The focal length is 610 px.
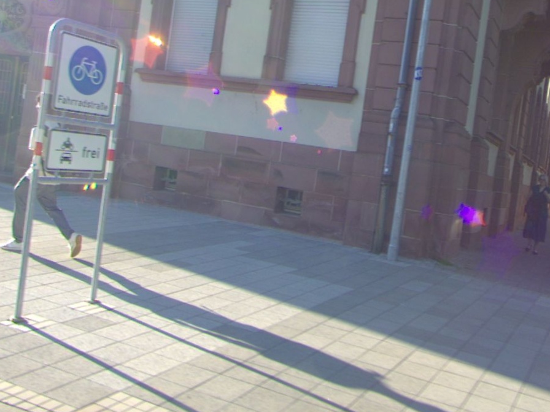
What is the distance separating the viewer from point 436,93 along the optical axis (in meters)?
9.08

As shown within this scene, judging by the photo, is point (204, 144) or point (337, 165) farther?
point (204, 144)

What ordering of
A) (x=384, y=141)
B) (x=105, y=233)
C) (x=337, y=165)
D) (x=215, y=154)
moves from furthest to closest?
(x=215, y=154), (x=337, y=165), (x=384, y=141), (x=105, y=233)

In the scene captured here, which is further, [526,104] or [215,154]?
[526,104]

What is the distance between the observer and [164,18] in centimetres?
1170

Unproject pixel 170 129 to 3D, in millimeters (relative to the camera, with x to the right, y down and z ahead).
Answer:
(-1910, -1398, 11573)

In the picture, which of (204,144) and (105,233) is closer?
(105,233)

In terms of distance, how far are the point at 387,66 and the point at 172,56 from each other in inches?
179

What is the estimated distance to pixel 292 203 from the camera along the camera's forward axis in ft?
34.5

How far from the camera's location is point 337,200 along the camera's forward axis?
991cm

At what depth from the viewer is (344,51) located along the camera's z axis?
1005cm

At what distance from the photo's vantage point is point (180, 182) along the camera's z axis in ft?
37.4

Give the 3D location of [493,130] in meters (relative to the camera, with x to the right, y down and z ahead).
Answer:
(5.42, -1.79, 14.45)

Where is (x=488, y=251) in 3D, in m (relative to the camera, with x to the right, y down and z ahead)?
(4.31, 0.90, 11.89)

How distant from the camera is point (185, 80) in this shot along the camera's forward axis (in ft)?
37.3

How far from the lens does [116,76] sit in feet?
17.2

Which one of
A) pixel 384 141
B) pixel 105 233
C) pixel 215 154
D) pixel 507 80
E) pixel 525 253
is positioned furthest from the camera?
pixel 507 80

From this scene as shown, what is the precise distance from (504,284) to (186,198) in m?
5.85

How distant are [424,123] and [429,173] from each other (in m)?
0.74

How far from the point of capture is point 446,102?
9.07 meters

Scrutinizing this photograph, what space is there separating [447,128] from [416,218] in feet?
4.72

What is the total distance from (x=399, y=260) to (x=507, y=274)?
1897 mm

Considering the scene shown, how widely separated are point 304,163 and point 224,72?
227 centimetres
